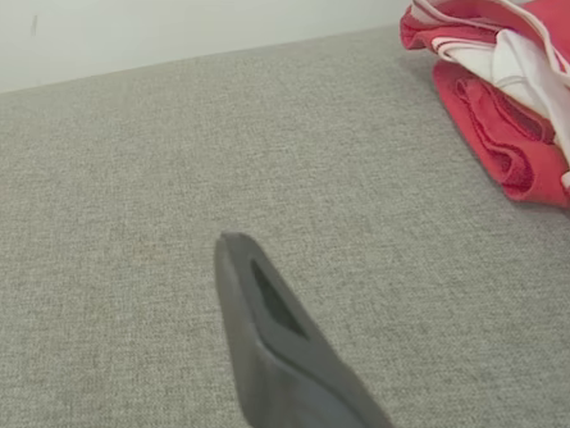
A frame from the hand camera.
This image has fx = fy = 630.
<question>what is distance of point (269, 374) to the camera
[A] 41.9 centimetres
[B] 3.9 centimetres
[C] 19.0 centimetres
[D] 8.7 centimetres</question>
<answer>[D]</answer>
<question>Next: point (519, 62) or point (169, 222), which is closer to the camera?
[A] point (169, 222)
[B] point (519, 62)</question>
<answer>[A]</answer>
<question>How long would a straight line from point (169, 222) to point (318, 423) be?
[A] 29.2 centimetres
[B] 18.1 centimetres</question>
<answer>[B]</answer>
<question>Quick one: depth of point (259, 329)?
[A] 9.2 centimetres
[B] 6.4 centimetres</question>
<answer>[A]</answer>
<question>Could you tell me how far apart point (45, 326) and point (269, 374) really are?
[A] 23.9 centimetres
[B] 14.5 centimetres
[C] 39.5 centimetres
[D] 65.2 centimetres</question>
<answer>[B]</answer>
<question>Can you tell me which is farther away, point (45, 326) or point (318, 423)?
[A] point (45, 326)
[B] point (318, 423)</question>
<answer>[A]</answer>
